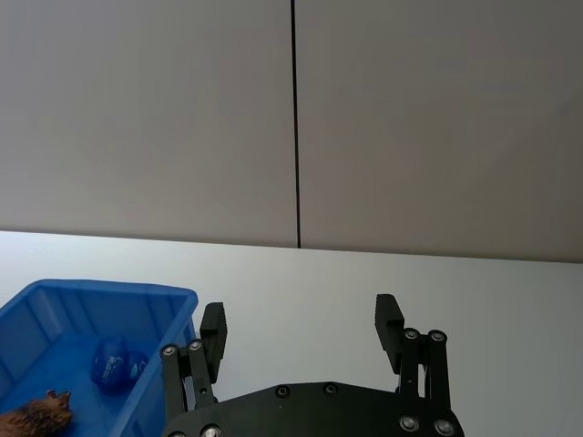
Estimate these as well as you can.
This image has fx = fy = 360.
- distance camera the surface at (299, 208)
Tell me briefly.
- The depth of the surface at (299, 208) is 50.1 centimeters.
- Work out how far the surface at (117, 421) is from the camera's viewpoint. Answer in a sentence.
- Seen from the camera, the surface at (117, 421) lies at a depth of 23.1 centimeters.
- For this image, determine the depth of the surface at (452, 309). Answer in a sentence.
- The camera sees the surface at (452, 309) at a depth of 40.7 centimeters.
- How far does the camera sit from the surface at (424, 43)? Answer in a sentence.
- From where the picture was taken, the surface at (424, 43) is about 38.4 centimeters away.
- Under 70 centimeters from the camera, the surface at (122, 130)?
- Yes.
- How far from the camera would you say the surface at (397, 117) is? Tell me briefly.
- The depth at the surface at (397, 117) is 42.4 centimeters.
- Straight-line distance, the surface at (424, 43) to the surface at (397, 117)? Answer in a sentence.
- The 3D distance between the surface at (424, 43) and the surface at (397, 117) comes to 8.2 centimeters.
